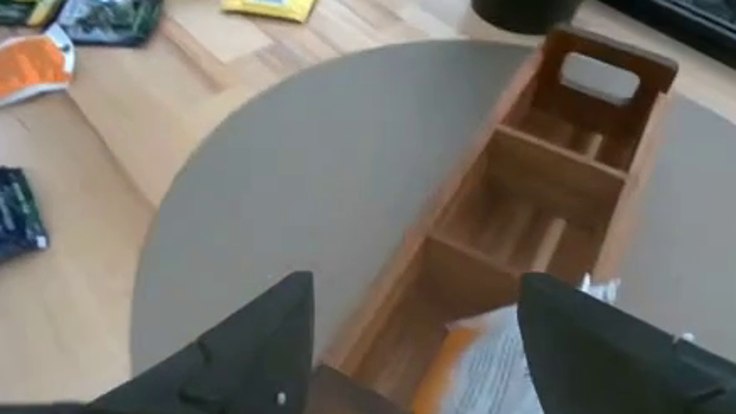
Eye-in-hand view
How far into the scene is pixel 304,236, counting from the camera? (in cm) Use a full sentence. -> The range from the camera to pixel 304,236 is 27.8 cm.
what depth is pixel 511,54 at
(in cm) Use a full sentence. -> Along the camera's viewing axis, pixel 511,54 is 39.3 cm out.
Compute the depth of pixel 302,206 in camera coordinates. (in cm) Use a full sentence. -> The camera sees pixel 302,206 at a depth of 29.0 cm.
